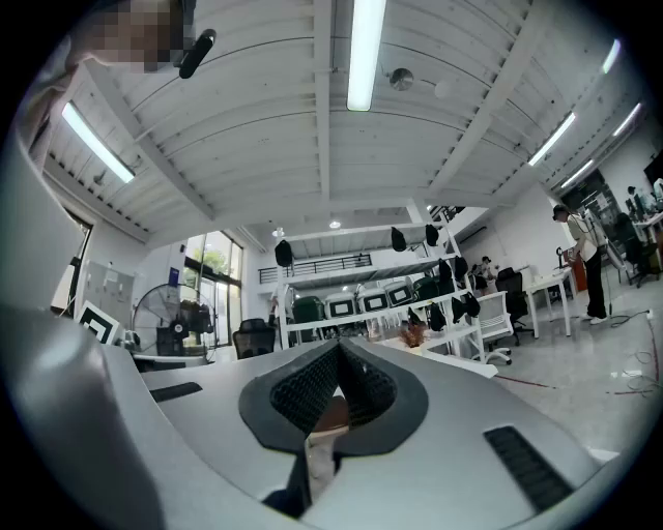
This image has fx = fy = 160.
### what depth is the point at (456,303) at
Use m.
Approx. 1.31 m.

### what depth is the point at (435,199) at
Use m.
Approx. 2.52 m.

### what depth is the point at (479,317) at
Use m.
Approx. 1.32 m.

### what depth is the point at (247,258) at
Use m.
Approx. 6.43 m.

